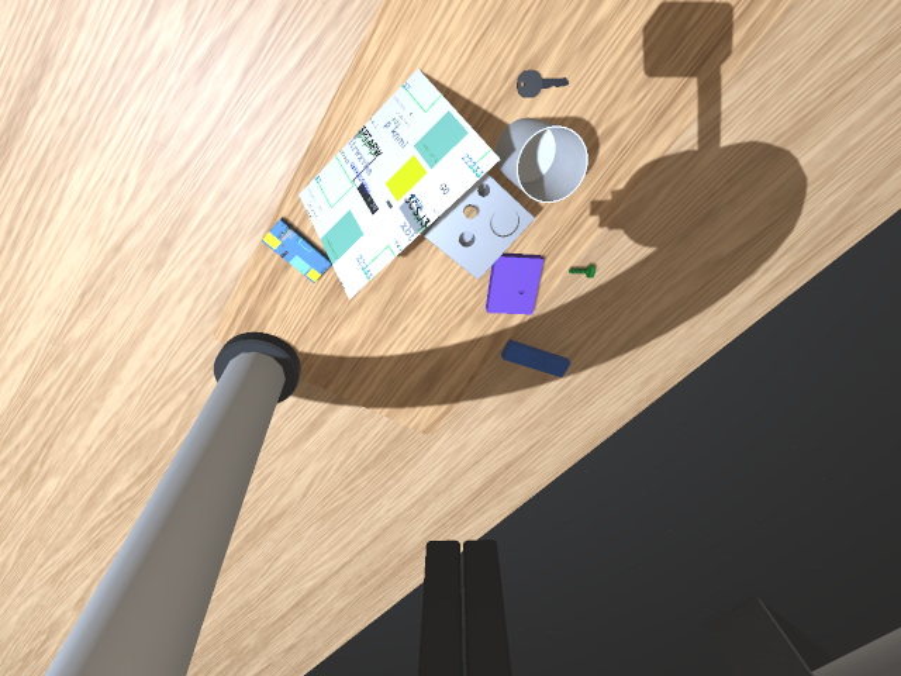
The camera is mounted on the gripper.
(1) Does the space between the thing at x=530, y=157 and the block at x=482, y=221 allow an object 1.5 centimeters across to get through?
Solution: Nope.
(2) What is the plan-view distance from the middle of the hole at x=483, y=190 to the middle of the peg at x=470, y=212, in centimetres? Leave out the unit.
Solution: 2.2
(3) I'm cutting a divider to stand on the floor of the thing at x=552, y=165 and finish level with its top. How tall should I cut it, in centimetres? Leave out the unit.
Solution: 8.0
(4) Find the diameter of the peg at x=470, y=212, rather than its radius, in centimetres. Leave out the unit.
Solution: 1.1
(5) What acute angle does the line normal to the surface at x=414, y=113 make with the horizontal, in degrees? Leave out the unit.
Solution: 33
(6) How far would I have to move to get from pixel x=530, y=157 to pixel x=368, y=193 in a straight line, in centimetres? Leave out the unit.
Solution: 16.3
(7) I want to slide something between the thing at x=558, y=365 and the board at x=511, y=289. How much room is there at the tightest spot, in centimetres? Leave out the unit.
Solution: 4.0
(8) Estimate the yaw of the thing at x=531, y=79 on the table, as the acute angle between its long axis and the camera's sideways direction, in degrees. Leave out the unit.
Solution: 1
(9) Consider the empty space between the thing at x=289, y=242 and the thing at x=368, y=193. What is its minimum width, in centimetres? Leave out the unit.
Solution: 2.7
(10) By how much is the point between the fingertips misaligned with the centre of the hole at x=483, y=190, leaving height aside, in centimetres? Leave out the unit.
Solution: 6.8
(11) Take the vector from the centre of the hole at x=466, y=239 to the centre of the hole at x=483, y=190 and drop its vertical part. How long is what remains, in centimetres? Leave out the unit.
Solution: 4.7
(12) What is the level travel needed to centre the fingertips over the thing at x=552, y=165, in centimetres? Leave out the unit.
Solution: 12.2
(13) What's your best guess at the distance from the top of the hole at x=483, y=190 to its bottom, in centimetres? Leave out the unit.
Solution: 2.2
